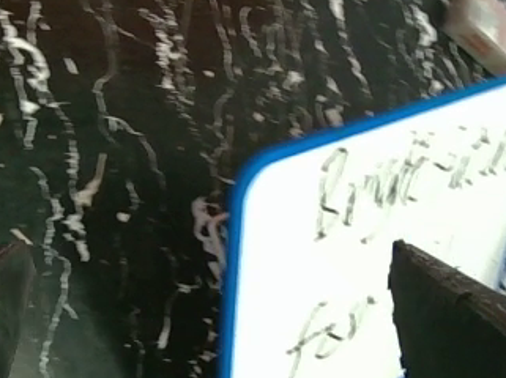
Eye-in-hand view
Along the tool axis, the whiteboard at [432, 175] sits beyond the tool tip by 142 millimetres.
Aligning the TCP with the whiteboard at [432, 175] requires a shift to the right.
